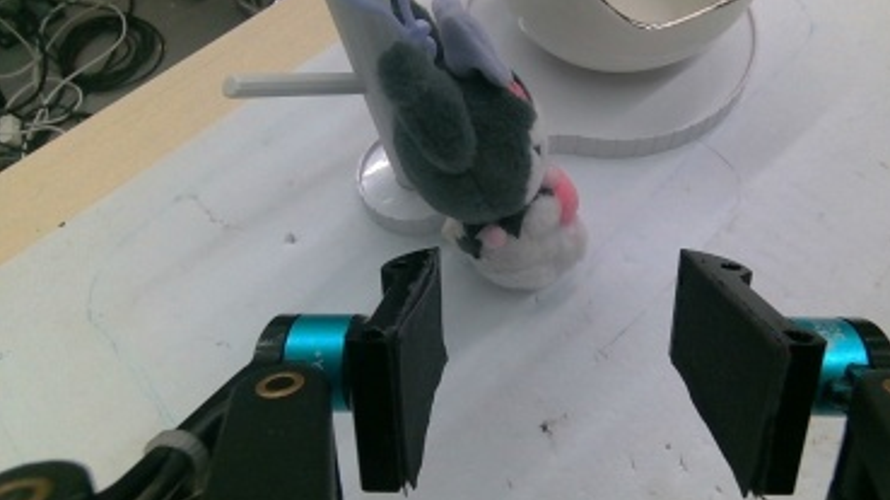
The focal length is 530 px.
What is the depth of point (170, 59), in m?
1.179
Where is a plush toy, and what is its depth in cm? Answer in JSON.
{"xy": [471, 148], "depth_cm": 16.6}
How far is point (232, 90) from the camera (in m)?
0.160
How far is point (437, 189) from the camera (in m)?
0.182
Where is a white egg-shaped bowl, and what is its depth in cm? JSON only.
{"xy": [616, 22], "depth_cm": 22.5}
